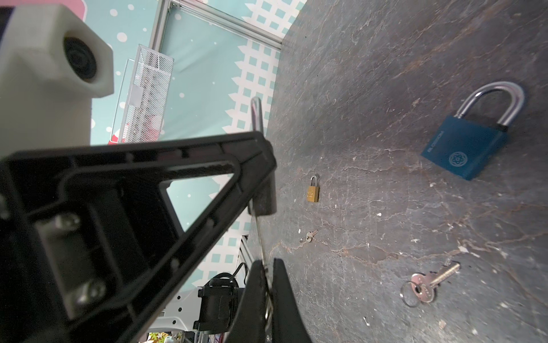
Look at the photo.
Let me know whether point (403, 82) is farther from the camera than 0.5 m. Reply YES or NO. NO
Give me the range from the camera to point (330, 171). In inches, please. 11.8
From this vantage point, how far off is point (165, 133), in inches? 26.2
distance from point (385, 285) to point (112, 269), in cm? 22.0
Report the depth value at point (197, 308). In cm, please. 35.8
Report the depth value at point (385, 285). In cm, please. 18.7
